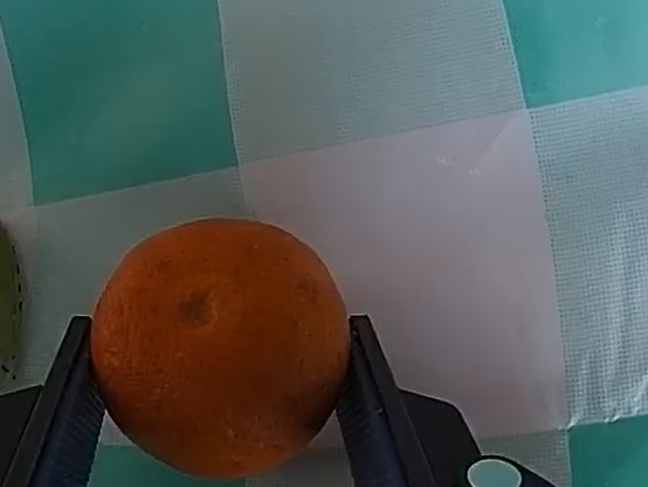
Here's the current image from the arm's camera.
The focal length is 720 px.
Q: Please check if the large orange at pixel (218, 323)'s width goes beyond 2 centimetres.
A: yes
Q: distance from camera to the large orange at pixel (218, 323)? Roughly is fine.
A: approx. 4 inches
